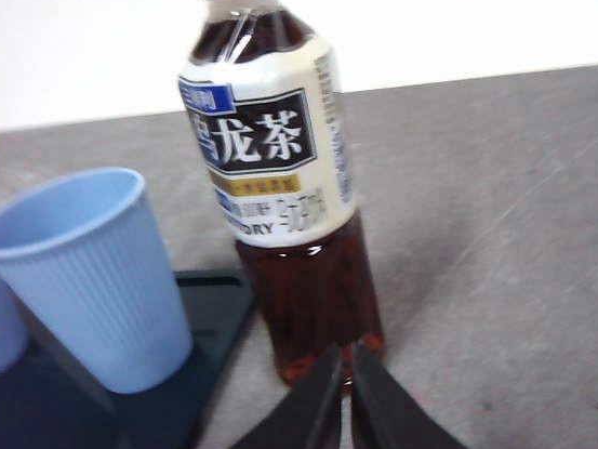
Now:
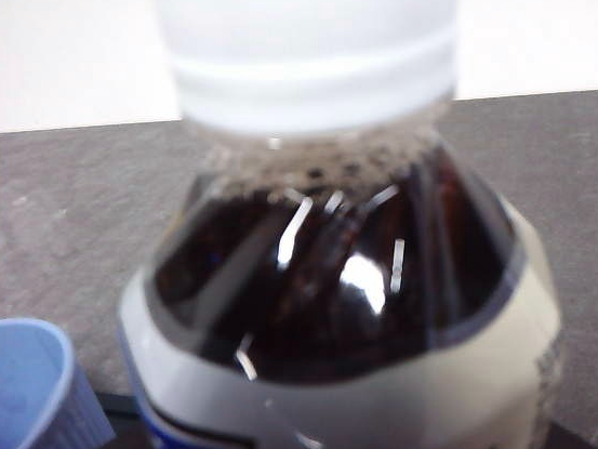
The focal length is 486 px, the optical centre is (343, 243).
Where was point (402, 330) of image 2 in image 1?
moved
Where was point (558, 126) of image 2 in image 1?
[461, 100]
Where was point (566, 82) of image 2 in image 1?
[468, 70]
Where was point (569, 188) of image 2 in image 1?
[463, 137]
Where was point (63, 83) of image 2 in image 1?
[50, 80]
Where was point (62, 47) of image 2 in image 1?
[51, 48]
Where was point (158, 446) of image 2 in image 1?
on the gripper
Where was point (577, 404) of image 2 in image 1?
[451, 244]
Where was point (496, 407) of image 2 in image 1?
on the gripper
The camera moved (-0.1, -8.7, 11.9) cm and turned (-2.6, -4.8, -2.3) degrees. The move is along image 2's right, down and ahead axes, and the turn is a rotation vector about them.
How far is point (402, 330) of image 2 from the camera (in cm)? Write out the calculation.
Match in image 1: it moved, so can't triangulate
Estimated depth ~ 18.7 cm
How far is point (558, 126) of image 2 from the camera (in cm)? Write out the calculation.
Match in image 1: (461, 100)
Lens distortion: small
Without the rotation = (461, 100) rotated by (2.6, 4.8, 2.3) degrees = (514, 78)
Shift in y = 78 - 126 = -48 px
Pixels from centre = 78 - 243 = -165 px
Depth = (focal length * move down - pixels from centre * move ahead) / shift = (486 * (-8.7) - (-165) * 11.9) / (-48) = (-4228.2 - (-1963.5)) / (-48) = -2264.7 / (-48) = 47.2 cm
